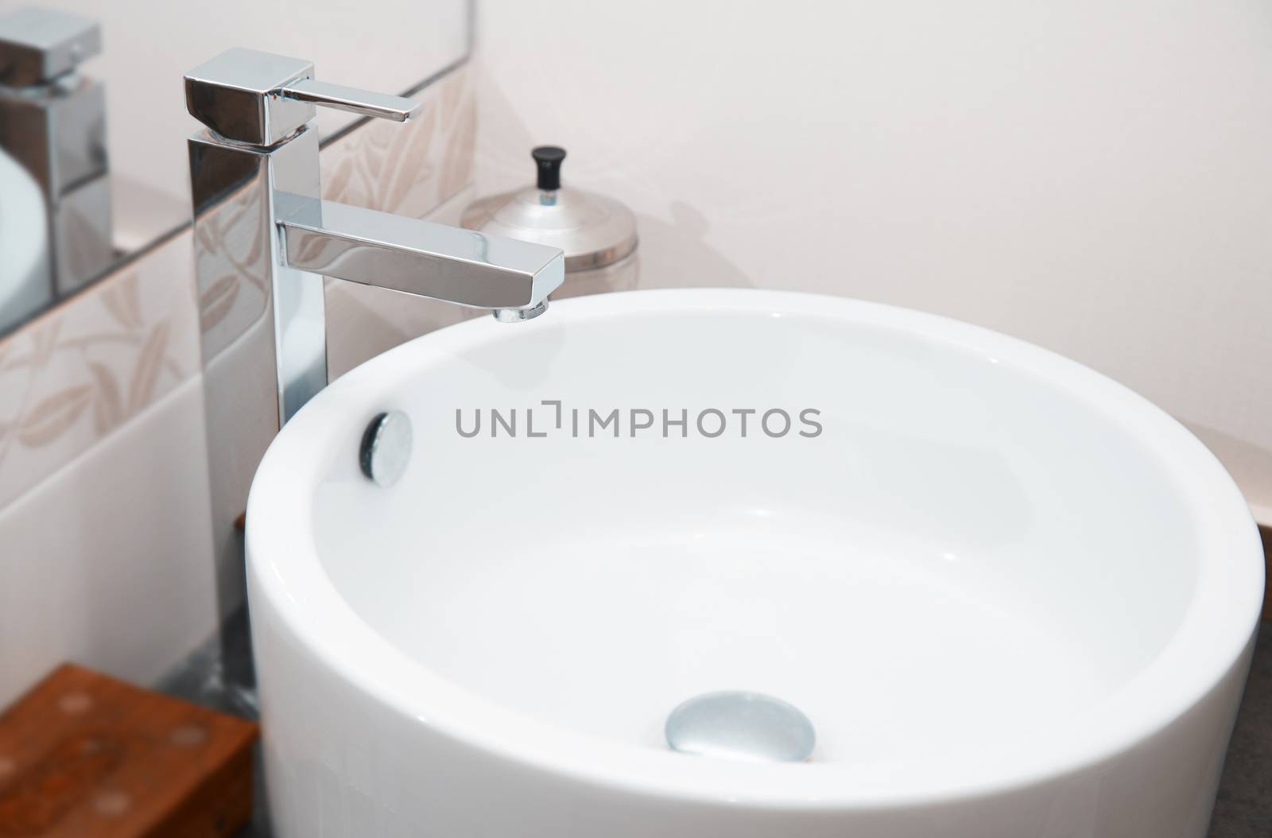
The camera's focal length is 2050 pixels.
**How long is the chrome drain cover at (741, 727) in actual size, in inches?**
2.5 in

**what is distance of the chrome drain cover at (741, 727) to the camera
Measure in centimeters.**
86.5 cm

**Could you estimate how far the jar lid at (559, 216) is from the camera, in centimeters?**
107.3 cm

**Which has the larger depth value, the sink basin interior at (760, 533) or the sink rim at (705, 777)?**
the sink basin interior

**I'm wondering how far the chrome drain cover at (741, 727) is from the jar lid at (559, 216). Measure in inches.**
12.8 in

